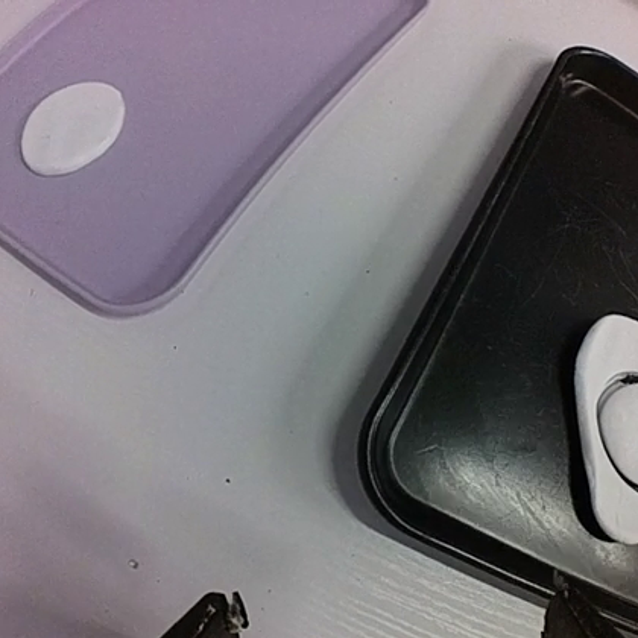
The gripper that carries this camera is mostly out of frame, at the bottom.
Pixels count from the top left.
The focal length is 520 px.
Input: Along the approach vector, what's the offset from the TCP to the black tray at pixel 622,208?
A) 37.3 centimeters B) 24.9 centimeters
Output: B)
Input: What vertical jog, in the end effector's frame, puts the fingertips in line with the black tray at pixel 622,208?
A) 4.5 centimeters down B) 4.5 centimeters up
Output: B)
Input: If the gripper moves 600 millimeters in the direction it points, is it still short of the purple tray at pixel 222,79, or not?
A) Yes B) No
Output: B)
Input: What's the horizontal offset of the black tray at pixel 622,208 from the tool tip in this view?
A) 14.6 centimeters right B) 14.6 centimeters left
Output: A)
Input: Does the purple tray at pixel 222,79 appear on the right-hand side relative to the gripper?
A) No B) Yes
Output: A)
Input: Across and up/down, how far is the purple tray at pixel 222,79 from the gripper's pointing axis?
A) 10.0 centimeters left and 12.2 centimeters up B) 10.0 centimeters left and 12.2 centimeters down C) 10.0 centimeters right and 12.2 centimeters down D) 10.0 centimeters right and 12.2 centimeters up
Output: A)
